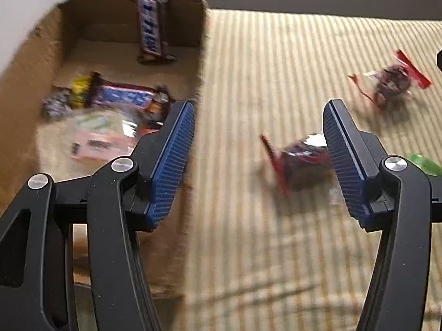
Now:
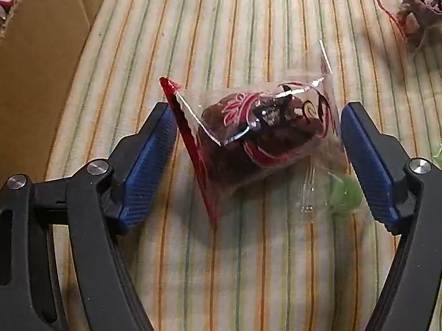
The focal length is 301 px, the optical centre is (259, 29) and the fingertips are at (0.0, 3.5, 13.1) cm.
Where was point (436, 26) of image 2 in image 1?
[399, 96]
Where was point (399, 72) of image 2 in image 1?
[376, 127]
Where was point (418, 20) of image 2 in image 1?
[385, 96]
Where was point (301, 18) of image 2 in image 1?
[317, 105]
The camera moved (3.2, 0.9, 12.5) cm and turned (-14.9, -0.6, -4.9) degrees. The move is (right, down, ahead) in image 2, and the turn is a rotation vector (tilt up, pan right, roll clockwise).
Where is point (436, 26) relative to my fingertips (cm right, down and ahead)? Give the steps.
Match in image 1: (399, 96)
Lens distortion: too large to triangulate
Depth ≈ 15.3 cm
Right of the camera ≈ 10.3 cm
Down from the camera ≈ -0.2 cm
Offset = (right, down, depth) - fingertips = (10.3, -0.2, 15.3) - (0.0, 3.5, 13.1) = (10.3, -3.7, 2.2) cm
Would closing now pinch that exact spot? no
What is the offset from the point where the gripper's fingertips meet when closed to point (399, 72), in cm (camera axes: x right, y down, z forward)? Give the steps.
Match in image 1: (376, 127)
Lens distortion: too large to triangulate
Depth ≈ 15.1 cm
Right of the camera ≈ 7.7 cm
Down from the camera ≈ 2.4 cm
Offset = (right, down, depth) - fingertips = (7.7, 2.4, 15.1) - (0.0, 3.5, 13.1) = (7.7, -1.1, 2.0) cm
Would closing now pinch that exact spot? no
